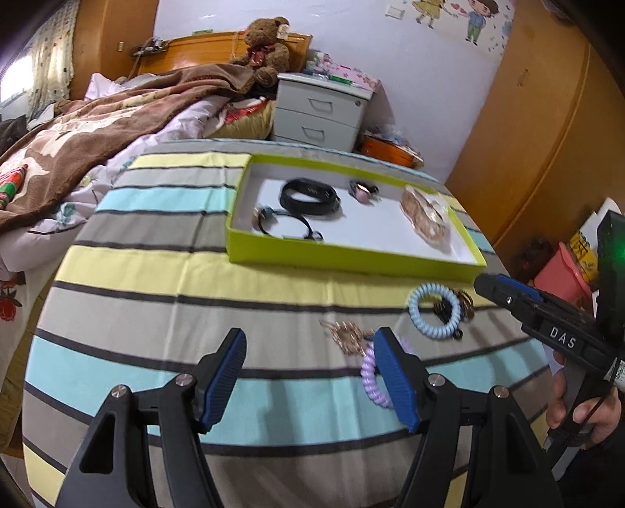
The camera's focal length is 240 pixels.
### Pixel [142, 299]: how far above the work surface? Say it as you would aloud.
Zero millimetres.

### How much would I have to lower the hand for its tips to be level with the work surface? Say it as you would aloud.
Thirty-five millimetres.

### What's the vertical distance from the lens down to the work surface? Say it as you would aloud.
One hundred fifty-five millimetres.

